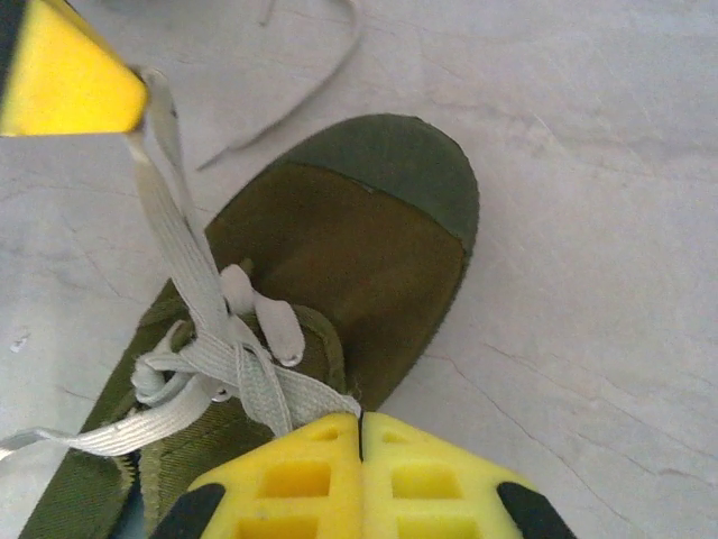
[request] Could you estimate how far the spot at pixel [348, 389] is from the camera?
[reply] Approx. 14.8 cm
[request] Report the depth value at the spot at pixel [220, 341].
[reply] Approx. 11.7 cm
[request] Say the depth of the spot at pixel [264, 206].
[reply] Approx. 17.7 cm
